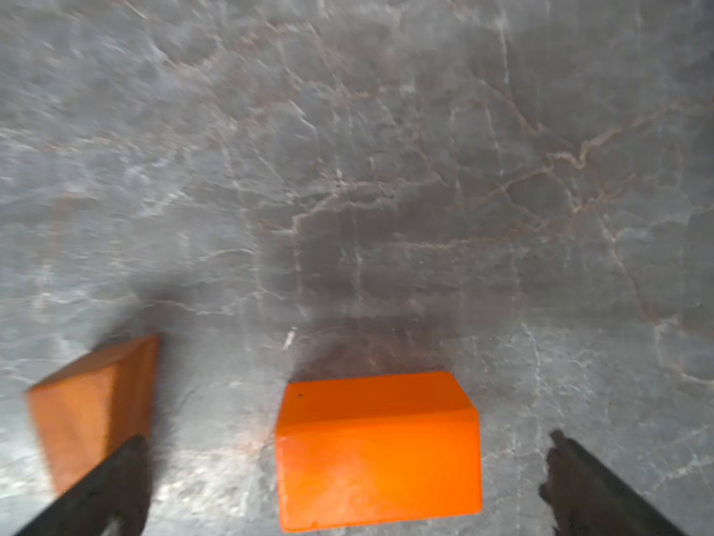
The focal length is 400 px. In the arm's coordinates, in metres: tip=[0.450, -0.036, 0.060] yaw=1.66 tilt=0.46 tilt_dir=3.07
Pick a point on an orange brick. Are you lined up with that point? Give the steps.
Orange brick: pixel (375, 441)
Going straight down, the gripper lands at: (353, 406)
Error right in the picture: about 0.006 m
Error up in the picture: about -0.008 m
Picture right, in the arm's axes = (cos(yaw), sin(yaw)) = (cos(1.66), sin(1.66)) = (-0.089, 0.996)
Picture up, in the arm's axes = (-sin(yaw), cos(yaw)) = (-0.996, -0.089)
Move = error right * picture right + error up * picture up = 0.006 * (-0.089, 0.996) + (-0.008) * (-0.996, -0.089) = (0.007, 0.007) m
Target = tip + move = (0.450, -0.036) + (0.007, 0.007) = (0.457, -0.029) m
Length of the move = sqrt(0.007^2 + 0.007^2) = 0.010 m
Lined up (within 0.02 m)? 0.010 < 0.02, so yes
